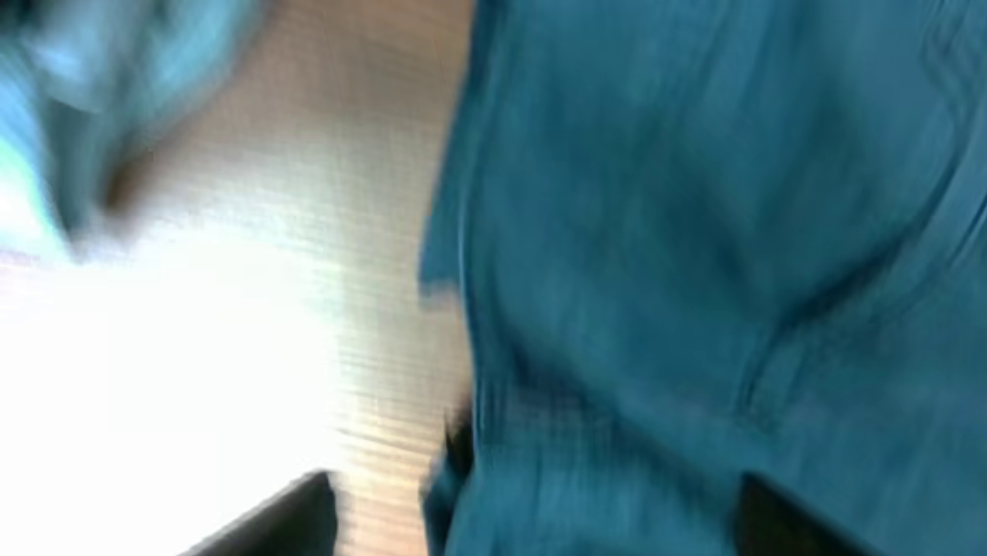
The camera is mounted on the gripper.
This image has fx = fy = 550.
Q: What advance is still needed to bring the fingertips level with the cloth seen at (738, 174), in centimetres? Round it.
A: roughly 11 centimetres
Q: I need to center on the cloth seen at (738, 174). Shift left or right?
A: right
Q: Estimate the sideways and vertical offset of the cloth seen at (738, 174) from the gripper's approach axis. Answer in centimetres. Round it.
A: right by 6 centimetres, up by 3 centimetres
